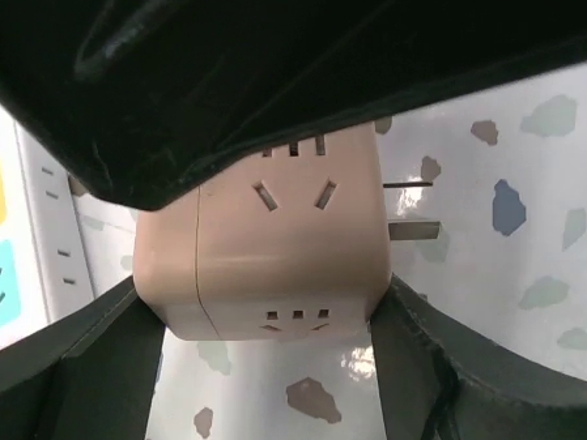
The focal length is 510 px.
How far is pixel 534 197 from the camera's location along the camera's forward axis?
0.564 feet

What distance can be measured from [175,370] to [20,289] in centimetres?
6.7

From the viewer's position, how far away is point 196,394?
192 mm

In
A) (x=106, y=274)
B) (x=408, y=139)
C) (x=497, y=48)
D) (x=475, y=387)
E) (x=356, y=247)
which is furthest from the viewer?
(x=106, y=274)

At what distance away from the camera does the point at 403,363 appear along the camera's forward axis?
0.104m

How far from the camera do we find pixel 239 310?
0.119 metres

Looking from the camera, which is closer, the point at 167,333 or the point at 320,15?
the point at 320,15

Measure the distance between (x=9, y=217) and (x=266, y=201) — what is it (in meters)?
0.143

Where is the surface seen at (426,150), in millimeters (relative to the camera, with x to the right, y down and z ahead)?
(50, -26, 189)

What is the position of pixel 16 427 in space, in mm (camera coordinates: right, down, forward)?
(-36, 27, 67)

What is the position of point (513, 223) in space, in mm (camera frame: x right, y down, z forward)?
(74, 1, 172)

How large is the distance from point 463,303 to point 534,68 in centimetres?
14.1

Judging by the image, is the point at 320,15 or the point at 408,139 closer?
the point at 320,15

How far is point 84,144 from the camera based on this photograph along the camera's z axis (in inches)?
2.48

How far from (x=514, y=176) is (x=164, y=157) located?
14.3cm

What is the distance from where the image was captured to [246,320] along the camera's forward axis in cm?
12.7

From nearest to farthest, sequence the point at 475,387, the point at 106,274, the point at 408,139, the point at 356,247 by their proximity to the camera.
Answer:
the point at 475,387
the point at 356,247
the point at 408,139
the point at 106,274

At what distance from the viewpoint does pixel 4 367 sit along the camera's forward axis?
79 mm

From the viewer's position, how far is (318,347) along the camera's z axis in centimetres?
18.2

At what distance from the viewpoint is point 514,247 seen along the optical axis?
0.170 metres

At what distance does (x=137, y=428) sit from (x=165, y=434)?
80 mm

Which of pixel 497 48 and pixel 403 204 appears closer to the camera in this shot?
pixel 497 48

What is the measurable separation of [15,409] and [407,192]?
0.147m
